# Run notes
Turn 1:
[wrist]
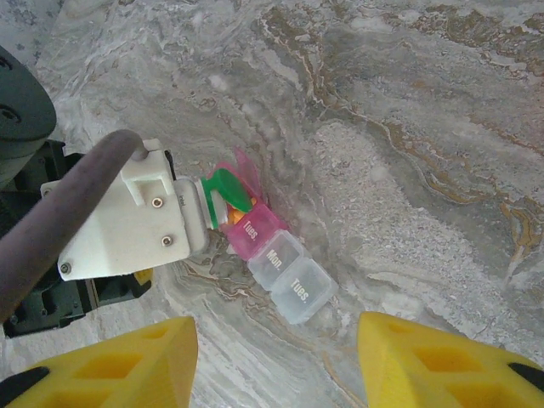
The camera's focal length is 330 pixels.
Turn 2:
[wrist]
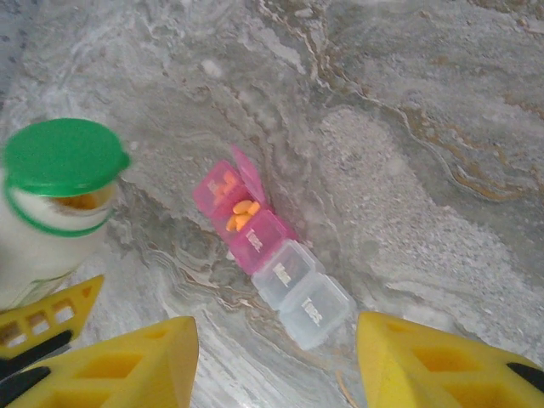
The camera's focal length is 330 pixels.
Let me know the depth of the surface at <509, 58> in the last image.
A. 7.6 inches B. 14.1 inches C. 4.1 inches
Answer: A. 7.6 inches
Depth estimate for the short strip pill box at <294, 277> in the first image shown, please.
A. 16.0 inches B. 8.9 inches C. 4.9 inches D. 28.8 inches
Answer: B. 8.9 inches
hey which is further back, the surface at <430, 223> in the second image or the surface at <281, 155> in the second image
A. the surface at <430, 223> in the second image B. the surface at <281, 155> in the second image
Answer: B. the surface at <281, 155> in the second image
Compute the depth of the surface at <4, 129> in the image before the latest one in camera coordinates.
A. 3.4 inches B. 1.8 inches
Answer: A. 3.4 inches
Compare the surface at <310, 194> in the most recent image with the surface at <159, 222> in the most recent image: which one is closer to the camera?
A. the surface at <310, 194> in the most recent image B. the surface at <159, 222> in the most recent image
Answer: A. the surface at <310, 194> in the most recent image
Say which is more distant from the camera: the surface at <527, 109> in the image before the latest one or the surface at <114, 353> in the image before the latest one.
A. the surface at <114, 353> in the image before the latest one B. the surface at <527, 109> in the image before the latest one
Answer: B. the surface at <527, 109> in the image before the latest one
